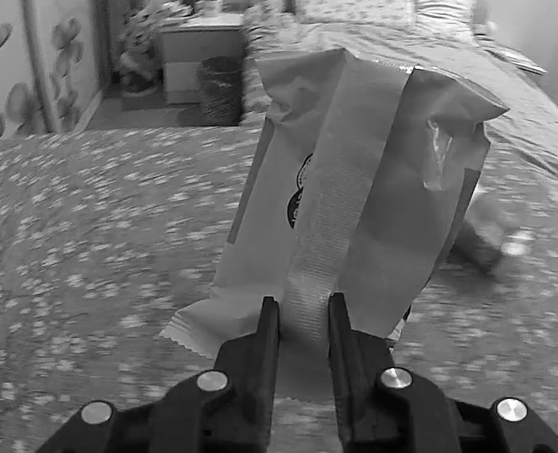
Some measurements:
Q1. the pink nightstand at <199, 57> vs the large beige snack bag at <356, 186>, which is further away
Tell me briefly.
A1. That would be the pink nightstand.

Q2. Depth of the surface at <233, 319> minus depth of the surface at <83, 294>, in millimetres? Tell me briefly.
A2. Close to -131 mm.

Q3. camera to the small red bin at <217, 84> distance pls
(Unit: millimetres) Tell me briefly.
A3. Estimated at 1654 mm.

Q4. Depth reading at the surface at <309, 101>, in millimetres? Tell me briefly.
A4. Looks like 120 mm.

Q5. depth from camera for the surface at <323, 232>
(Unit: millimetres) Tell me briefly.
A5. Its depth is about 110 mm.

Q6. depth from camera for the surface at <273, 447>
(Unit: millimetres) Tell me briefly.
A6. I'd say 191 mm.

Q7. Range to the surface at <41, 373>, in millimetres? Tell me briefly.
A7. About 203 mm from the camera.

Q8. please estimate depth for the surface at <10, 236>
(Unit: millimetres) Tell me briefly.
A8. I'd estimate 283 mm.

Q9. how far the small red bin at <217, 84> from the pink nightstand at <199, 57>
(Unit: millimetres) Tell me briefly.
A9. Approximately 247 mm.

